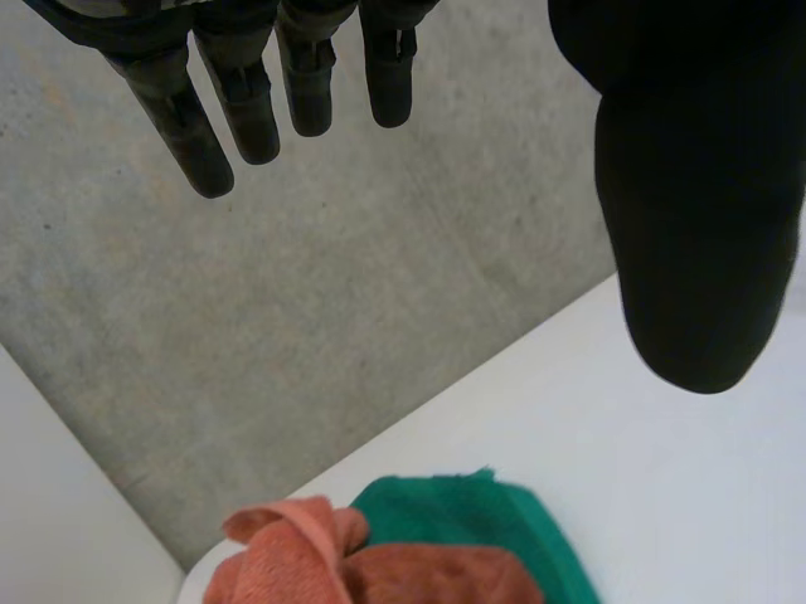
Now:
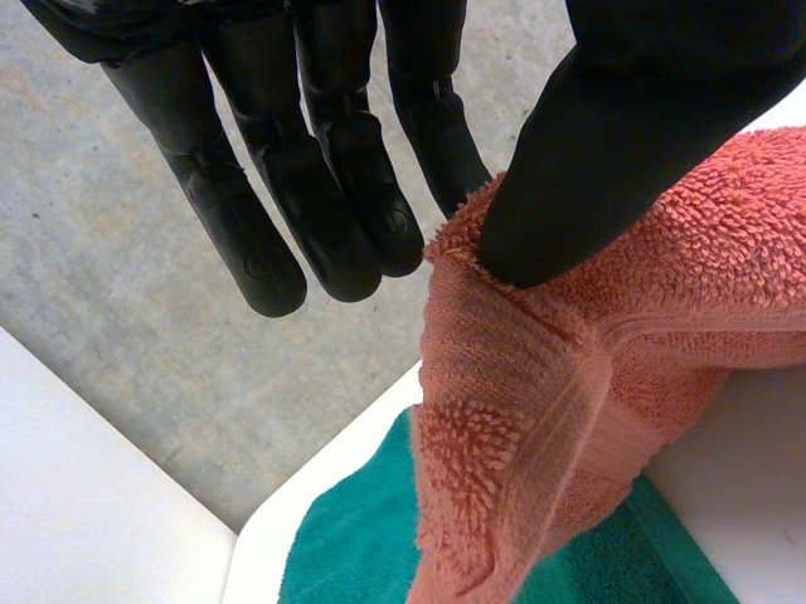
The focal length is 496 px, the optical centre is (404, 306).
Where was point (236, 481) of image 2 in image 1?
[194, 517]
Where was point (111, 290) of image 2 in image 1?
[107, 309]
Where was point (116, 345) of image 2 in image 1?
[101, 364]
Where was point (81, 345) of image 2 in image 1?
[65, 358]
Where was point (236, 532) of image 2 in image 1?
[185, 571]
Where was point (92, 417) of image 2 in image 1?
[62, 433]
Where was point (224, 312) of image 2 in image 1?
[214, 347]
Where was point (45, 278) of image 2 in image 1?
[44, 288]
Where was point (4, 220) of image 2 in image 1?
[15, 227]
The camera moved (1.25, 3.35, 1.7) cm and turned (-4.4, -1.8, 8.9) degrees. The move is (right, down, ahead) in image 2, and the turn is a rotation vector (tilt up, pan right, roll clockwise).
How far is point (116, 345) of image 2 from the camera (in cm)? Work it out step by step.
Match in image 1: (101, 364)
Lens distortion: small
Corrected for the turn = (101, 364) rotated by (4.4, 1.8, -8.9) degrees = (134, 369)
Parallax in y = 369 - 345 = 24 px
Pixels from centre = 369 - 306 = 63 px
Depth = (focal length · move down - pixels from centre · move ahead) / parallax = (496 · 3.35 - 63 · 1.7) / 24 = (1661.6 - 107.1) / 24 = 1554.5 / 24 = 64.8 cm
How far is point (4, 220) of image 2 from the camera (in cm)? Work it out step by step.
Match in image 1: (15, 227)
Lens distortion: small
Corrected for the turn = (15, 227) rotated by (4.4, 1.8, -8.9) degrees = (25, 250)
Parallax in y = 250 - 220 = 30 px
Pixels from centre = 250 - 306 = -56 px
Depth = (focal length · move down - pixels from centre · move ahead) / parallax = (496 · 3.35 - (-56) · 1.7) / 30 = (1661.6 - (-95.2)) / 30 = 1756.8 / 30 = 58.6 cm
